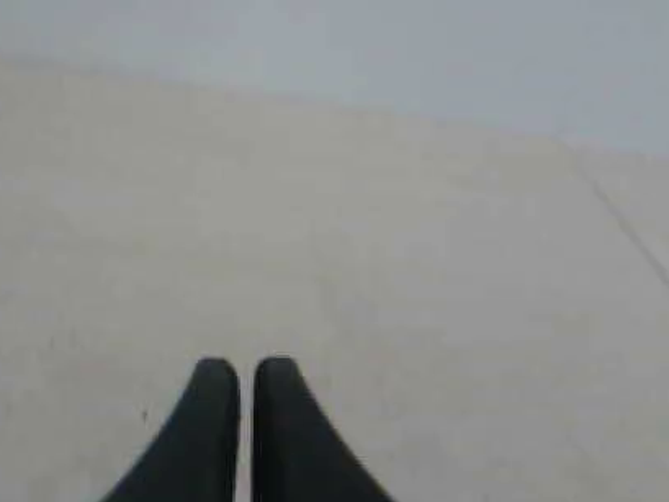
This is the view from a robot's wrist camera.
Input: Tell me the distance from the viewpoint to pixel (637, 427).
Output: Around 456 mm.
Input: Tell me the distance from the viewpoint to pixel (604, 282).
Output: Around 578 mm.
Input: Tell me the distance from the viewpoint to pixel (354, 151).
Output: Around 663 mm.
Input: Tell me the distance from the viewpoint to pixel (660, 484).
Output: Around 425 mm.
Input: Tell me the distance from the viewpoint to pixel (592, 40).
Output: Around 676 mm.
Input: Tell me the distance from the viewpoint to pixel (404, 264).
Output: Around 537 mm.
